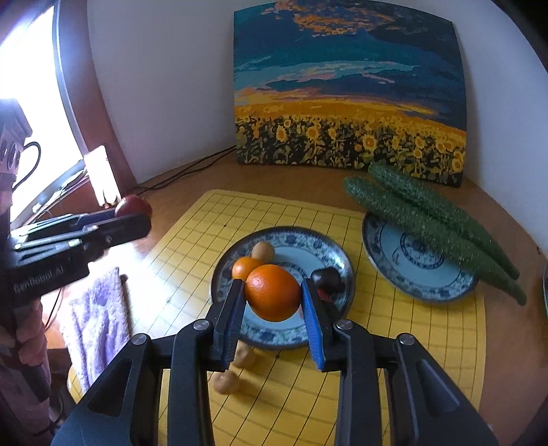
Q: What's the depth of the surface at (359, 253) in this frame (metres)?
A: 0.23
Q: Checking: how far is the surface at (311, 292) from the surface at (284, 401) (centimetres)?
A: 12
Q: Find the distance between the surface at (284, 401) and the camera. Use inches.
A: 5
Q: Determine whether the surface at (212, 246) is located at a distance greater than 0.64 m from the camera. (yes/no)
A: no
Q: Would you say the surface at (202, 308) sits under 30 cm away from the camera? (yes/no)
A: yes
